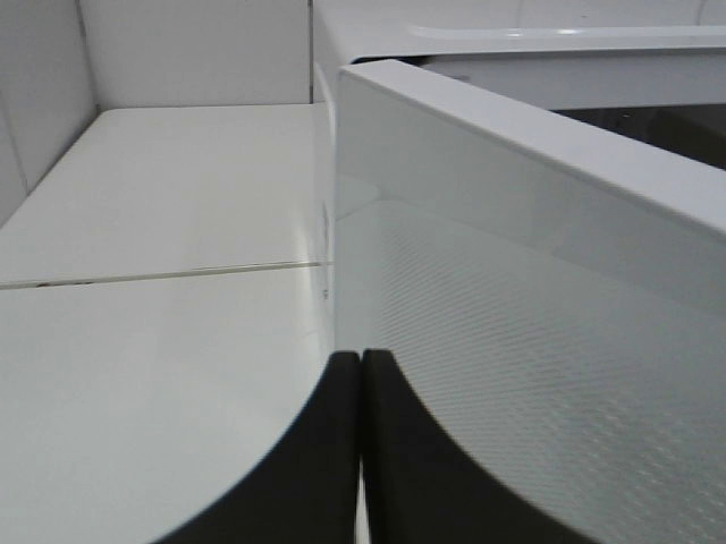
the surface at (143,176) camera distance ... 81.7 centimeters
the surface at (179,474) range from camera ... 37.8 centimeters
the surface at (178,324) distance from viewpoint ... 52.4 centimeters
